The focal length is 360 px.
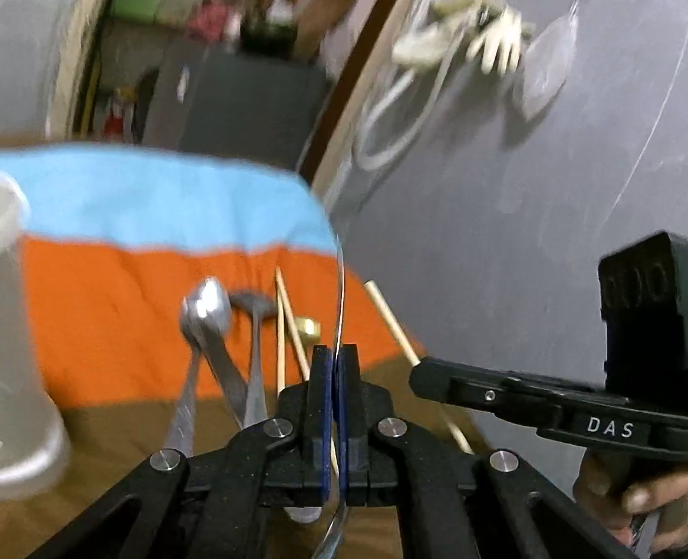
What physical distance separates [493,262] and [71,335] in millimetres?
767

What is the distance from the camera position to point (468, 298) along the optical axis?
0.805m

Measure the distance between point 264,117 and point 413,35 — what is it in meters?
0.599

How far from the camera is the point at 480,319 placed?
0.783 meters

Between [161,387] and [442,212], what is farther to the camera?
[442,212]

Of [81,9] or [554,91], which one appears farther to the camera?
[554,91]

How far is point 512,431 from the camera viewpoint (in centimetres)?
69.3

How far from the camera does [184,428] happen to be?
0.168 meters

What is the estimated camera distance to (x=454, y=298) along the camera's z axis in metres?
0.836

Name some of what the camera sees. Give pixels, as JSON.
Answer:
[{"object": "metal spoon", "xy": [325, 550]}]

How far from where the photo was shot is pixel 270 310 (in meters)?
0.273

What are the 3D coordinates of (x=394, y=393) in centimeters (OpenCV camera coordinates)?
(3.9, 8.7, 26.7)

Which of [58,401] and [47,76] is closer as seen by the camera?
[58,401]

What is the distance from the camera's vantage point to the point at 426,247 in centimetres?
89.4

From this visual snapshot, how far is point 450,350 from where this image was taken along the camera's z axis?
2.767 feet

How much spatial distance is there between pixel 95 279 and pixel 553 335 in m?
0.755

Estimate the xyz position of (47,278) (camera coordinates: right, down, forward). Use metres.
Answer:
(-0.207, 0.002, 0.191)

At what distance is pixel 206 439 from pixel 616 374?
0.235 meters
